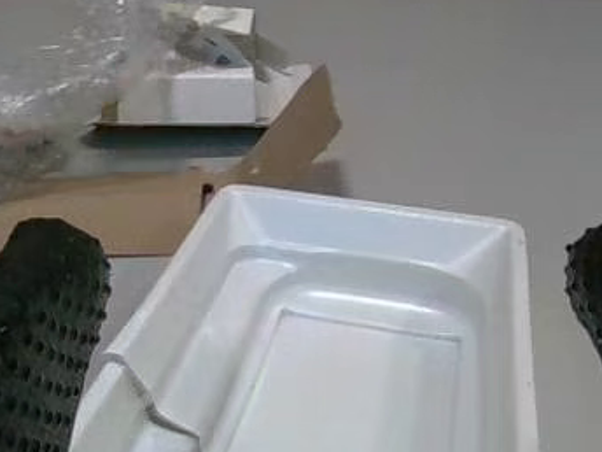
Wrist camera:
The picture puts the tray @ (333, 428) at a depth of 7.8 in.
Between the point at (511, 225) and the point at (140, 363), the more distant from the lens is the point at (511, 225).
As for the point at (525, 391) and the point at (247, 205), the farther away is the point at (247, 205).
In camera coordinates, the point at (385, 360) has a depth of 8.5 in.
